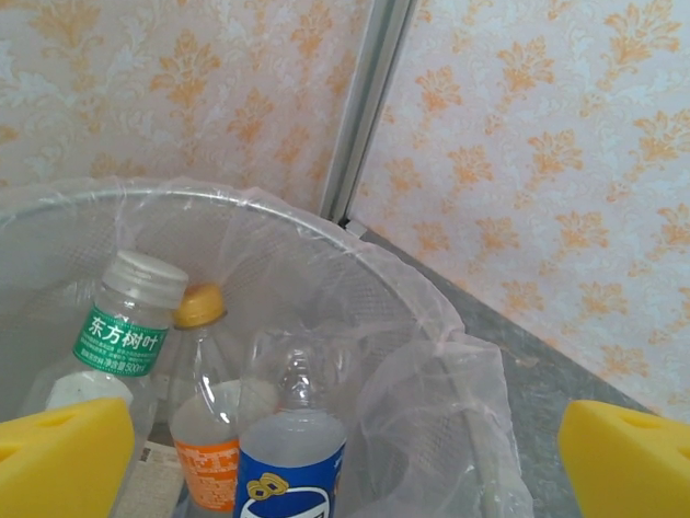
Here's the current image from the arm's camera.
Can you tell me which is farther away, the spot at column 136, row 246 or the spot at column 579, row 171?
The spot at column 579, row 171, by depth.
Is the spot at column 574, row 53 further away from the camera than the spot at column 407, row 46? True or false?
False
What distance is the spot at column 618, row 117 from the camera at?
40.3 cm or so.
